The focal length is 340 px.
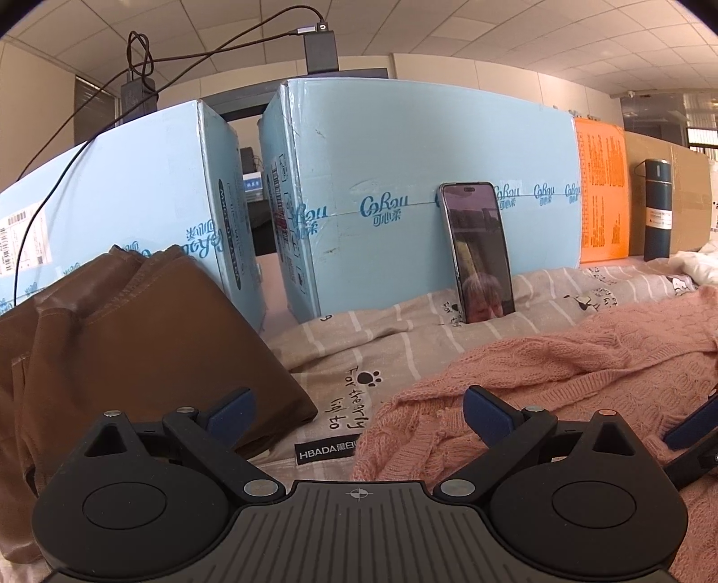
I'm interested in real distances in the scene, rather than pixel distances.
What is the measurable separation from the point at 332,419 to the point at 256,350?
0.07 metres

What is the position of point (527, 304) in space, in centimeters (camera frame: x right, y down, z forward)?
(19.9, -0.5, 36.6)

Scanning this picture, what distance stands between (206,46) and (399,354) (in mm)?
3645

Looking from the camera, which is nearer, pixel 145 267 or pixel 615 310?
pixel 145 267

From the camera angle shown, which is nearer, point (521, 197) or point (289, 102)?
point (289, 102)

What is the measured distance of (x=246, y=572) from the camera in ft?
0.12

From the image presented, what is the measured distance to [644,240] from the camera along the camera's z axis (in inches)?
21.33

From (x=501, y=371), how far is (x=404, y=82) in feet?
0.96

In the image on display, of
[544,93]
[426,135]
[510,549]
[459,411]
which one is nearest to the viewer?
[510,549]

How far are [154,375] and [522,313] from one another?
34.8 centimetres

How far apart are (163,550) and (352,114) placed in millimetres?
333

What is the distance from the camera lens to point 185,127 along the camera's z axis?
243mm

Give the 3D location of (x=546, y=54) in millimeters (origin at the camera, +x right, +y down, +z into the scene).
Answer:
(2394, -3293, 2878)

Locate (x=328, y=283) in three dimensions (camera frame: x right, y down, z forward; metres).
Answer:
(-0.031, -0.024, 0.321)

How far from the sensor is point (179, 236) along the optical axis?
10.91 inches

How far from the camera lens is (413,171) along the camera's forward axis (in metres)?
0.32

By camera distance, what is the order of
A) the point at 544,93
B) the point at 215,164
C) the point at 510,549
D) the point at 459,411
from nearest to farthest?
the point at 510,549, the point at 459,411, the point at 215,164, the point at 544,93

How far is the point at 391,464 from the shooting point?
15.9 centimetres

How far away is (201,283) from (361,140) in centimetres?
19.6

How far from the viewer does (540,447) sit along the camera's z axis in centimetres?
7.7

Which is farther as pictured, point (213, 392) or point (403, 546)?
point (213, 392)

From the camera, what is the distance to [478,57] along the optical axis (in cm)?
334.6

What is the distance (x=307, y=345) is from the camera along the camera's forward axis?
290 mm
